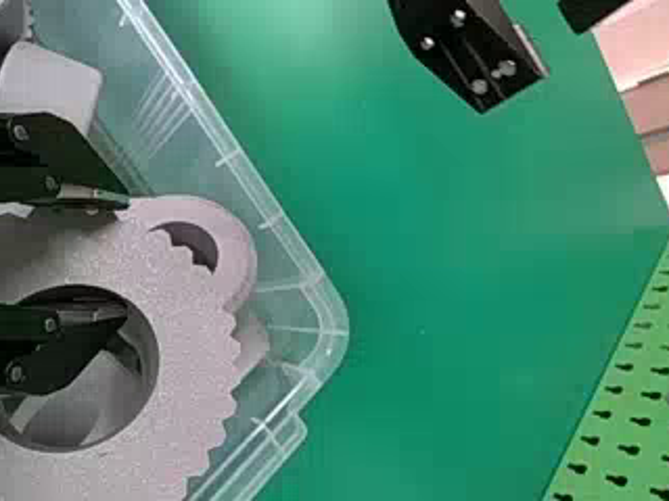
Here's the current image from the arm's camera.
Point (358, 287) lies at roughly 50.5 centimeters from the camera.
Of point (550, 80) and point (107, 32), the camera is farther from point (550, 80).
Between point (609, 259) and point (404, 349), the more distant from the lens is point (609, 259).
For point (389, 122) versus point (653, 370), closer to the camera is point (389, 122).
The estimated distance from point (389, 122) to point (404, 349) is 27.8 centimeters.
